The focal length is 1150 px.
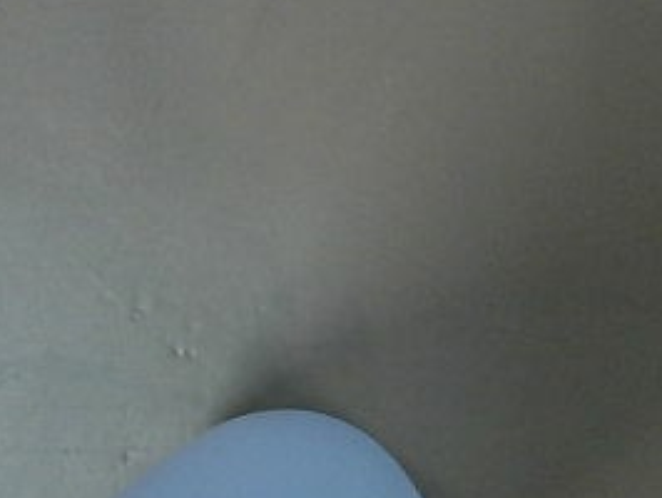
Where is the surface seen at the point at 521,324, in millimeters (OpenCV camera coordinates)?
(37, 15, 223)

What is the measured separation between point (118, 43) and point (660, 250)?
0.109 meters

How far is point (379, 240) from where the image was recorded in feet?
0.729

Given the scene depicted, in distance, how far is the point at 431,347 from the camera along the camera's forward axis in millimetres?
225

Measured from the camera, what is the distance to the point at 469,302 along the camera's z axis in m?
0.223

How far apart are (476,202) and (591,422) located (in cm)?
5.0

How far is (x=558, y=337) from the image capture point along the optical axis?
222mm

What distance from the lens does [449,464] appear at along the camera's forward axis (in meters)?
0.230

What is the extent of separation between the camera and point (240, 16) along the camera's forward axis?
0.217 m

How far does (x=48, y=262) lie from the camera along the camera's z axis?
230 millimetres

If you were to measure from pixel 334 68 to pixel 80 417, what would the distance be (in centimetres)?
8.7

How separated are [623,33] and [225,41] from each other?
73 millimetres

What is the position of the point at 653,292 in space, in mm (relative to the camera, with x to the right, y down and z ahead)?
(62, 8, 219)

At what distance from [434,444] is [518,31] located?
3.23 inches

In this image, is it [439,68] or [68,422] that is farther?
[68,422]

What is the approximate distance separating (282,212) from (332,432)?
0.141 ft

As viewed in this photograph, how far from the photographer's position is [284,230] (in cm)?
22.4

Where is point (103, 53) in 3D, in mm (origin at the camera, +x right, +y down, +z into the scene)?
(-42, -36, 220)

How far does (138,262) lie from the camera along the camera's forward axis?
0.748ft
